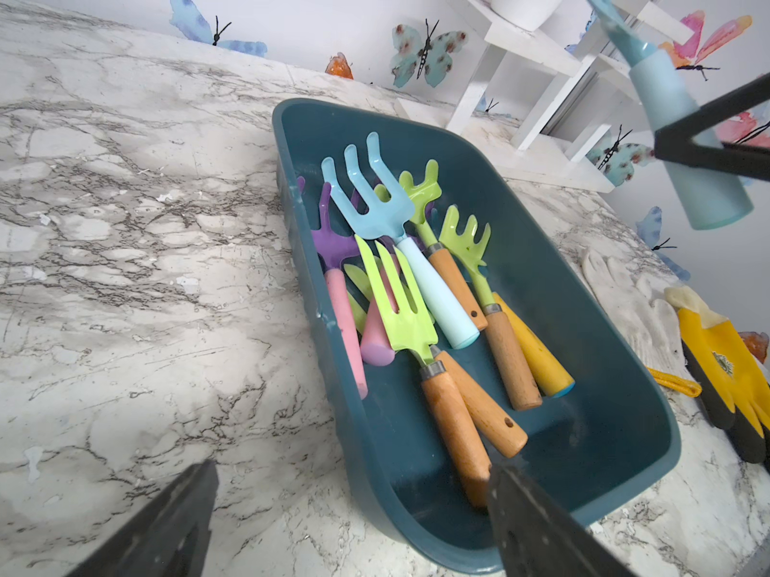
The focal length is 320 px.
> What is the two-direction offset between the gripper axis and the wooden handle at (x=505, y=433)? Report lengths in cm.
right by 10.0, down by 8.3
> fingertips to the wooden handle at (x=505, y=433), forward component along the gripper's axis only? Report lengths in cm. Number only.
8.7
